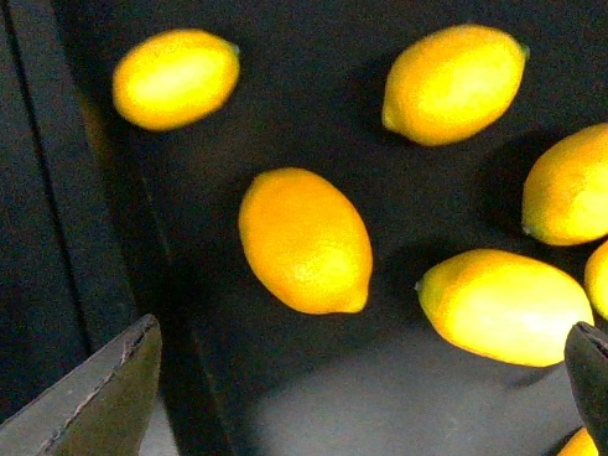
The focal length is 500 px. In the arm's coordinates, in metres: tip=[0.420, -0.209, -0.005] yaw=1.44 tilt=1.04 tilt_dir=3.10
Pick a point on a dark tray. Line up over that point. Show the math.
Dark tray: pixel (306, 415)
Going straight down, the gripper lands at: (385, 436)
Offset right in the image ≈ -0.041 m
Offset up in the image ≈ 0.011 m
Image right, in the arm's axes = (cos(yaw), sin(yaw)) = (cos(1.44), sin(1.44)) = (0.130, 0.991)
Image up, in the arm's axes = (-sin(yaw), cos(yaw)) = (-0.991, 0.130)
Move = offset right × image right + offset up × image up = -0.041 × (0.130, 0.991) + 0.011 × (-0.991, 0.130) = (-0.016, -0.039) m
Target = tip + move = (0.420, -0.209) + (-0.016, -0.039) = (0.404, -0.248) m
Distance to move = √((-0.016)² + (-0.039)²) = 0.042 m
Lined up before moving (within 0.02 m)? 0.042 ≥ 0.02, so no
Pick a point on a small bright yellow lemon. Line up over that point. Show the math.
Small bright yellow lemon: pixel (304, 236)
Going straight down, the gripper lands at: (385, 436)
Offset right in the image ≈ -0.033 m
Offset up in the image ≈ 0.083 m
Image right, in the arm's axes = (cos(yaw), sin(yaw)) = (cos(1.44), sin(1.44)) = (0.130, 0.991)
Image up, in the arm's axes = (-sin(yaw), cos(yaw)) = (-0.991, 0.130)
Move = offset right × image right + offset up × image up = -0.033 × (0.130, 0.991) + 0.083 × (-0.991, 0.130) = (-0.087, -0.022) m
Target = tip + move = (0.420, -0.209) + (-0.087, -0.022) = (0.333, -0.231) m
Distance to move = √((-0.087)² + (-0.022)²) = 0.090 m
Lined up before moving (within 0.02 m)? 0.090 ≥ 0.02, so no
